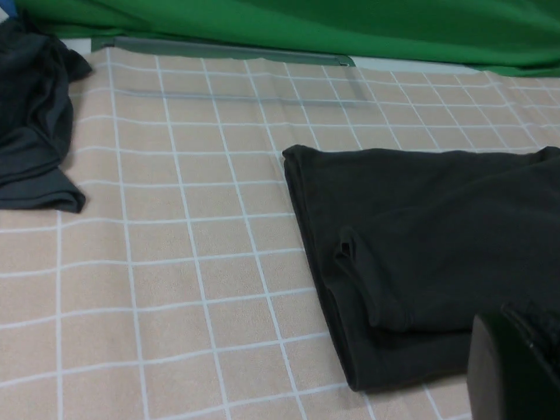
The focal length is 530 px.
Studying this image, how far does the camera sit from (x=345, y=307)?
37.1cm

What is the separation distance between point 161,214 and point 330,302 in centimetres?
15.2

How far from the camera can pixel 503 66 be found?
2.338ft

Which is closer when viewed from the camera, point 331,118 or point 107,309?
point 107,309

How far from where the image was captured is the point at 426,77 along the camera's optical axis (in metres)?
0.658

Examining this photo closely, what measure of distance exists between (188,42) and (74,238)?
0.954ft

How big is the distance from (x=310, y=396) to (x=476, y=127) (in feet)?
1.309

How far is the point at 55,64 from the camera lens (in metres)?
0.488

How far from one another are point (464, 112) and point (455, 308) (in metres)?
0.326

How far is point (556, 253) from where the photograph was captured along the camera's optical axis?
431 mm

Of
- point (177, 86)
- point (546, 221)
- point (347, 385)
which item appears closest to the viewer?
point (347, 385)

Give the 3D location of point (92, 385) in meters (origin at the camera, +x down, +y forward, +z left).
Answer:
(0.107, 0.329, 0.113)

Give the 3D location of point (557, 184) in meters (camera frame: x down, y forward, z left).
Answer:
(-0.026, 0.503, -0.273)

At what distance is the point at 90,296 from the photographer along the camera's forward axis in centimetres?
36.8

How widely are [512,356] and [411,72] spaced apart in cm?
61.4

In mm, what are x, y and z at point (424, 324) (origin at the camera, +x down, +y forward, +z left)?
(80, 362, -101)

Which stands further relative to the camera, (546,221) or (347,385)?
(546,221)

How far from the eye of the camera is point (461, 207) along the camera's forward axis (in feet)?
1.466

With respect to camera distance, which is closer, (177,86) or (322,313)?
(322,313)

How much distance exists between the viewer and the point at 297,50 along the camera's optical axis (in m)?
0.632

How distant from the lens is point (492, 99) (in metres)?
0.655

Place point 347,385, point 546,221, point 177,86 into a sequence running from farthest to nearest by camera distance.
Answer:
point 177,86 > point 546,221 > point 347,385

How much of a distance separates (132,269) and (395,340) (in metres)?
0.195
